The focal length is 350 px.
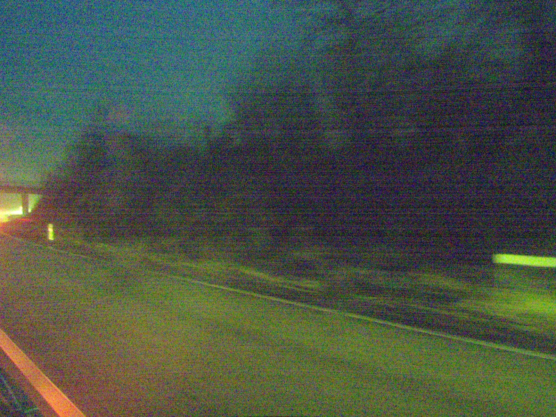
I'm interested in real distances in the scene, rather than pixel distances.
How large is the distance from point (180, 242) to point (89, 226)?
48.7 feet

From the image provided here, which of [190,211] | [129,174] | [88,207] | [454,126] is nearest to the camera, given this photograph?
[454,126]

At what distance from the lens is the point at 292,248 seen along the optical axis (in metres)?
12.1

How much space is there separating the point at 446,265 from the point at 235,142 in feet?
38.7

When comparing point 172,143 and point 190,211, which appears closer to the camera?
point 190,211

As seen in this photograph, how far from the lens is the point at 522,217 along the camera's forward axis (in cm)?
828

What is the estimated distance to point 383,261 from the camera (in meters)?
9.44

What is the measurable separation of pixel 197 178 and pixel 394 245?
10.7 m

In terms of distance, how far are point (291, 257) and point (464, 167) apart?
5607mm

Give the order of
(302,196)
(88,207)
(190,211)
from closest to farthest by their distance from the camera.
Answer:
(302,196)
(190,211)
(88,207)

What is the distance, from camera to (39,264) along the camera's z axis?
10.9 m

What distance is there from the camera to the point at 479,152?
32.1ft

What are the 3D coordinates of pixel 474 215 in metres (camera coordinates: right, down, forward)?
(4.87, 0.16, 8.57)

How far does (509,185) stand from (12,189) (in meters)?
69.9

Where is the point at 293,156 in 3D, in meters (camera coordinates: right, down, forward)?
(0.58, -1.90, 12.96)

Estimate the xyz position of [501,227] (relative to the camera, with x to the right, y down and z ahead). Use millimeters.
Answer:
(5109, 410, 7930)

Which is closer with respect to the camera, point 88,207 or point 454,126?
point 454,126

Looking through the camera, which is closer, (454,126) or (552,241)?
(552,241)

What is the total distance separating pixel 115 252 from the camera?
14.7 m

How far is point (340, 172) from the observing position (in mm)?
12521

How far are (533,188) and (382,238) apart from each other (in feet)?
12.7

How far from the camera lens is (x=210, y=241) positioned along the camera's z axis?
15.1m

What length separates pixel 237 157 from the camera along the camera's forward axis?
17158 mm
